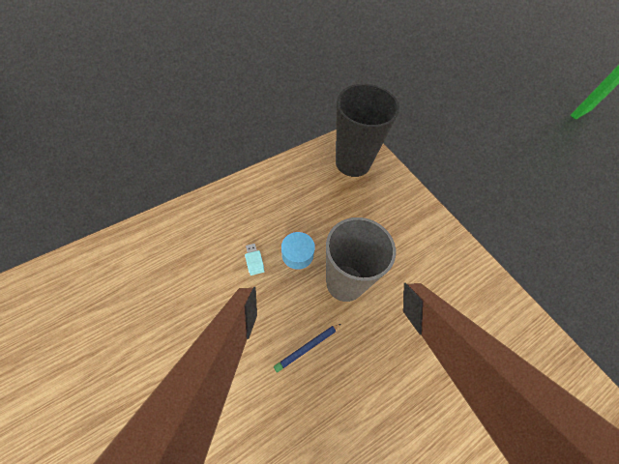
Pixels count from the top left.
The distance between the lens and the plug at [253, 260] is 0.383 meters.
Judging by eye, the pencil at [306, 348] is 0.338 meters from the camera.
The cylinder at [298, 250] is at a depth of 0.377 meters.
The range from the camera to the spot at [83, 365] is 0.326 meters.
Measured in 3D, the distance from the cup at [357, 257] to the cylinder at [298, 250] is 0.070 meters.
